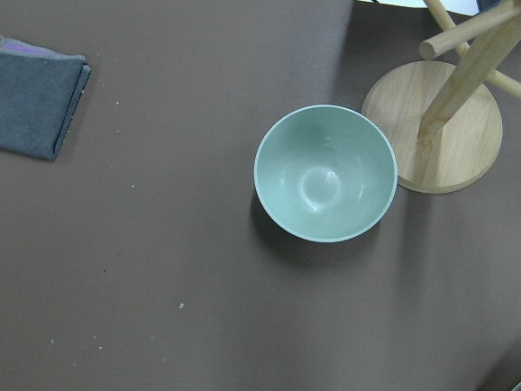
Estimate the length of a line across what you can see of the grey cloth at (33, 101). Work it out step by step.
Physical span ≈ 13.0 cm
Edges: (22, 153), (46, 48)
Span in the image = √((46 − 22)² + (153 − 48)²) = 108 px
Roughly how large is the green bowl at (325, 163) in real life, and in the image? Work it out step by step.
Physical span ≈ 13.4 cm
Edges: (254, 173), (397, 173)
Span in the image = 397 − 254 = 143 px
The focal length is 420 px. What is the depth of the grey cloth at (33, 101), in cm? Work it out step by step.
Depth = focal length × physical span ÷ span in the image = 420 × 13.0 ÷ 108 = 50.6 cm
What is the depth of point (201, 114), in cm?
47.5
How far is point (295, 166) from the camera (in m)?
0.44
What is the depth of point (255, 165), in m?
0.40
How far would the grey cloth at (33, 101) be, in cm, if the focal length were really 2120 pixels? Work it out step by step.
Depth = focal length × physical span ÷ span in the image = 2120 × 13.0 ÷ 108 = 255.2 cm
